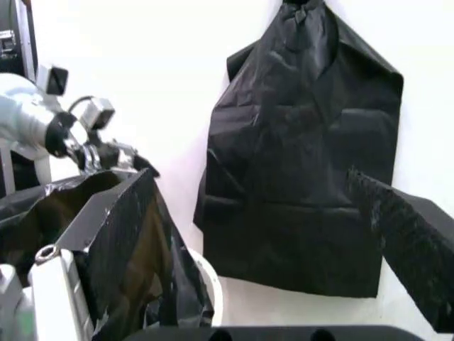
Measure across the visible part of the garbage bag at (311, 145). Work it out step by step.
Real size: about 29.6 cm
Edges: (208, 132), (393, 156)
Size in pixels = sqrt((393 - 208)^2 + (156 - 132)^2) = 187 px
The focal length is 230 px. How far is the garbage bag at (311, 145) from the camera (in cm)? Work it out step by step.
Depth = focal length * real size / size in pixels = 230 * 29.6 / 187 = 36.4 cm
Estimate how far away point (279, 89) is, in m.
0.37
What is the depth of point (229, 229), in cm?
42.2
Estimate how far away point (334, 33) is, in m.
0.34
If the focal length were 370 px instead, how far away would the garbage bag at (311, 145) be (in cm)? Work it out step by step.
Depth = focal length * real size / size in pixels = 370 * 29.6 / 187 = 58.6 cm
